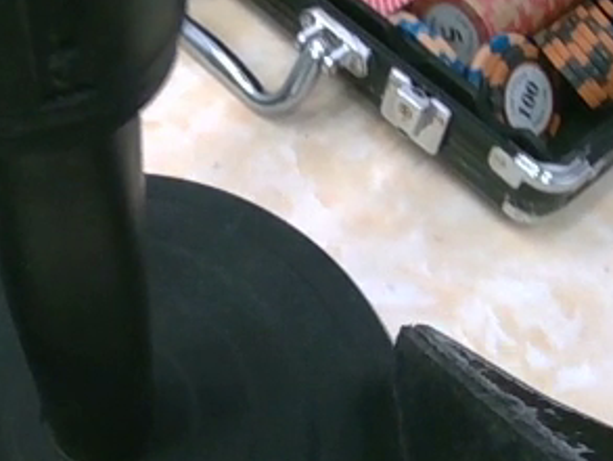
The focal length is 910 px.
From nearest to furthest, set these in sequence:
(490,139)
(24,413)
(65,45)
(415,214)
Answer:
1. (65,45)
2. (24,413)
3. (490,139)
4. (415,214)

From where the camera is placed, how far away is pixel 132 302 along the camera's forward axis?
0.341 feet

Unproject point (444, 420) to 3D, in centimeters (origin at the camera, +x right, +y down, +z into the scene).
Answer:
(1.8, 2.6, 13.0)

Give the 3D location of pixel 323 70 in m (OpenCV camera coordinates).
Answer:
(0.005, -0.061, 0.351)

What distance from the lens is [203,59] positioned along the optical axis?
37.9 cm

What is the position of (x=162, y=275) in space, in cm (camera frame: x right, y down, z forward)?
(-2.5, 0.8, 15.3)

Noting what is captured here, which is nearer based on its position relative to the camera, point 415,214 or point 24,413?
point 24,413

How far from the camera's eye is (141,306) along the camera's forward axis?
0.106m

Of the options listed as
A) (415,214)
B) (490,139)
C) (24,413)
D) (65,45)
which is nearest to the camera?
(65,45)

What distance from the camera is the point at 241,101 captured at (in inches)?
14.79

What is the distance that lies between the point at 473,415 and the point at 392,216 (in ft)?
0.770

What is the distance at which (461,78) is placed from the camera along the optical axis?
1.099 ft

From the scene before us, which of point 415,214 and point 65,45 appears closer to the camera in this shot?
point 65,45

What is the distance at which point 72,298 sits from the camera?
96 mm

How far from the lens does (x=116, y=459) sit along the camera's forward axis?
0.132 metres

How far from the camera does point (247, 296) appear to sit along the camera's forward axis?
0.506 feet

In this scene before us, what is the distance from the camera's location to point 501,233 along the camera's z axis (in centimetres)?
35.2

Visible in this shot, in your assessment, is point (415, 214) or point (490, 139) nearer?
point (490, 139)

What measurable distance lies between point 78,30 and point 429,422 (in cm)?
8.9

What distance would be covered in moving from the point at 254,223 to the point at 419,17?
0.755 ft

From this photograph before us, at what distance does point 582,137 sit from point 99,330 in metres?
0.284
